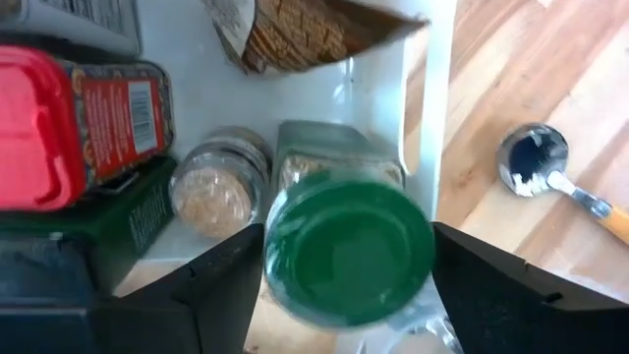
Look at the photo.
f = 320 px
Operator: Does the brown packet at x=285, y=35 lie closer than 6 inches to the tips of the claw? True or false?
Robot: True
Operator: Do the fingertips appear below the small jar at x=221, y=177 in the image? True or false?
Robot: True
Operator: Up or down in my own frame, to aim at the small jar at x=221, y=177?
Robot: up
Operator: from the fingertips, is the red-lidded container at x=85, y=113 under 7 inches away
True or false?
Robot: True
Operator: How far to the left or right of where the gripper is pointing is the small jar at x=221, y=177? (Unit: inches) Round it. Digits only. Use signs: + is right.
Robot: -2
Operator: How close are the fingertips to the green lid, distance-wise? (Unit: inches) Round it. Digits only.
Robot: 1
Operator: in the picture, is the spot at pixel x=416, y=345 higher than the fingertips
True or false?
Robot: False
